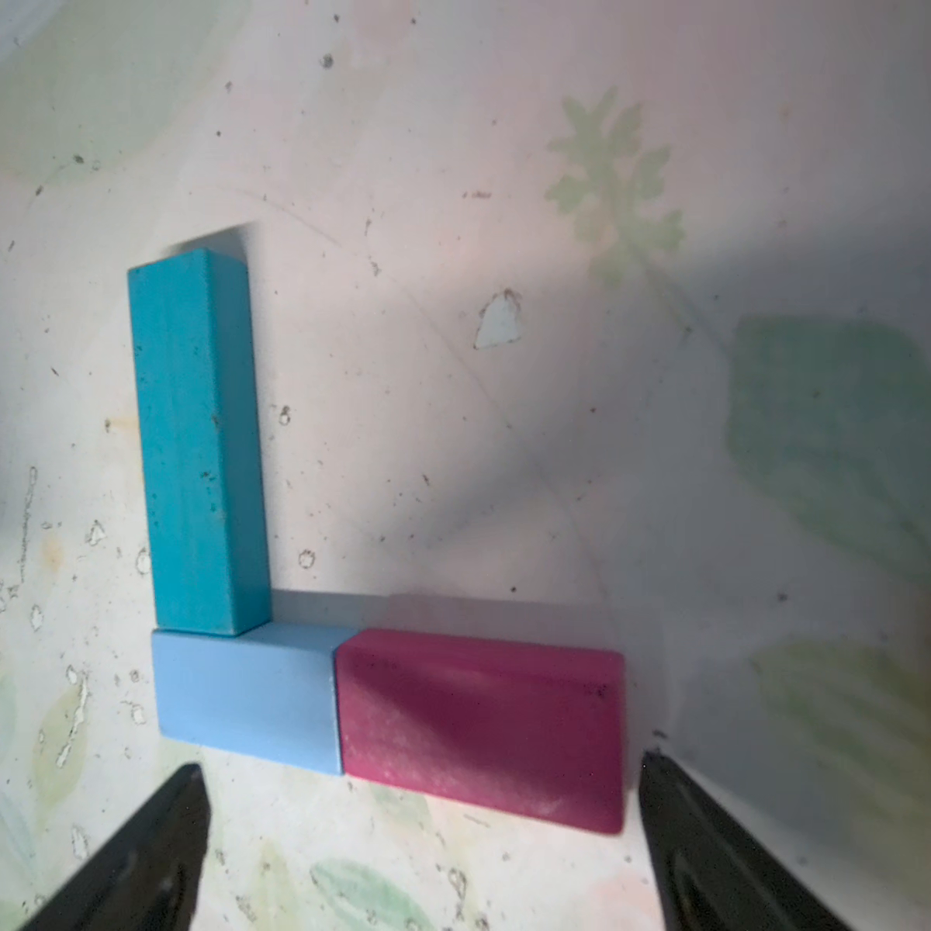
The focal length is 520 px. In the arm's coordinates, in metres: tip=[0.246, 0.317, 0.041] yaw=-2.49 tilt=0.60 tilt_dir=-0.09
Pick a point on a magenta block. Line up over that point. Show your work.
Magenta block: pixel (480, 725)
Where the gripper would land: (456, 740)
Gap right in the image ≈ 0.004 m
Gap up in the image ≈ 0.004 m
Image right, in the arm's axes = (cos(yaw), sin(yaw)) = (cos(-2.49), sin(-2.49)) = (-0.795, -0.606)
Image up, in the arm's axes = (-sin(yaw), cos(yaw)) = (0.606, -0.795)
Move = gap right · image right + gap up · image up = 0.004 · (-0.795, -0.606) + 0.004 · (0.606, -0.795) = (-0.001, -0.006) m
New position = tip + move = (0.246, 0.317) + (-0.001, -0.006) = (0.245, 0.311) m
Length of the move = √((-0.001)² + (-0.006)²) = 0.006 m
Lined up to begin with (within 0.02 m)? 0.006 < 0.02, so yes
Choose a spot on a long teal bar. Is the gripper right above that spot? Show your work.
Long teal bar: pixel (198, 443)
Where the gripper would land: (456, 740)
Gap right in the image ≈ -0.067 m
Gap up in the image ≈ 0.055 m
Image right, in the arm's axes = (cos(yaw), sin(yaw)) = (cos(-2.49), sin(-2.49)) = (-0.795, -0.606)
Image up, in the arm's axes = (-sin(yaw), cos(yaw)) = (0.606, -0.795)
Move = gap right · image right + gap up · image up = -0.067 · (-0.795, -0.606) + 0.055 · (0.606, -0.795) = (0.087, -0.003) m
New position = tip + move = (0.246, 0.317) + (0.087, -0.003) = (0.333, 0.314) m
Length of the move = √(0.087² + (-0.003)²) = 0.087 m
Lined up (within 0.02 m)? 0.087 ≥ 0.02, so no
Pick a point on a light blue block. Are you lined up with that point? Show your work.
Light blue block: pixel (247, 697)
Where the gripper would land: (456, 740)
Gap right in the image ≈ -0.054 m
Gap up in the image ≈ -0.003 m
Image right, in the arm's axes = (cos(yaw), sin(yaw)) = (cos(-2.49), sin(-2.49)) = (-0.795, -0.606)
Image up, in the arm's axes = (-sin(yaw), cos(yaw)) = (0.606, -0.795)
Move = gap right · image right + gap up · image up = -0.054 · (-0.795, -0.606) + (-0.003) · (0.606, -0.795) = (0.041, 0.035) m
New position = tip + move = (0.246, 0.317) + (0.041, 0.035) = (0.287, 0.352) m
Length of the move = √(0.041² + 0.035²) = 0.054 m
Lined up (within 0.02 m)? 0.054 ≥ 0.02, so no
